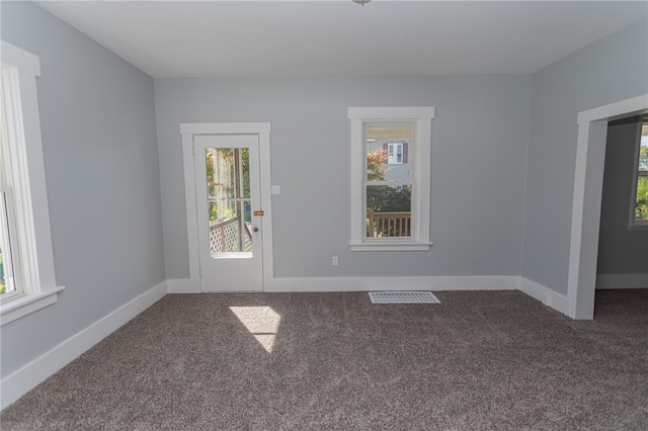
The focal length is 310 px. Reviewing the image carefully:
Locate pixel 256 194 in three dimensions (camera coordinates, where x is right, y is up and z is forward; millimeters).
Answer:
(-818, 252, 3732)

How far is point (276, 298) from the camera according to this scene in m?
3.62

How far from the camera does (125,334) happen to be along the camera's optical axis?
2.78 meters

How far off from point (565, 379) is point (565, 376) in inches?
1.6

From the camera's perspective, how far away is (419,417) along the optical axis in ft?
5.83

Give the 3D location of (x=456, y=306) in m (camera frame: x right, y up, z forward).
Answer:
(1.45, -1.00, 3.38)

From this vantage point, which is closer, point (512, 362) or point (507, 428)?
point (507, 428)

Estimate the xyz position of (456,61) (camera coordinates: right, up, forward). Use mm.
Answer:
(1362, 1592, 3166)

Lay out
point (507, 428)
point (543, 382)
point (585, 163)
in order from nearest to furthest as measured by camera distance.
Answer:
point (507, 428) < point (543, 382) < point (585, 163)

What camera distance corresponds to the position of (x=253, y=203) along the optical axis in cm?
376

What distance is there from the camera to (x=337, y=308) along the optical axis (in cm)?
335

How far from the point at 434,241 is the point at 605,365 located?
189 cm

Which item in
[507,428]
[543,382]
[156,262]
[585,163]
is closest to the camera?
[507,428]

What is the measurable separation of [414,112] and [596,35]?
1636mm

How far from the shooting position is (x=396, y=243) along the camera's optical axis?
3828 millimetres

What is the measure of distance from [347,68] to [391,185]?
1.45 meters

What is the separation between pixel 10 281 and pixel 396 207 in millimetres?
3581

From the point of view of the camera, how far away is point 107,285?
2.80m

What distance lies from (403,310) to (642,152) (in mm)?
3509

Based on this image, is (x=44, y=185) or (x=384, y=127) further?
(x=384, y=127)

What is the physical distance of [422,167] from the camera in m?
3.69

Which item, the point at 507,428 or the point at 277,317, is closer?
the point at 507,428

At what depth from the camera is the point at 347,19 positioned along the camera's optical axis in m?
2.33
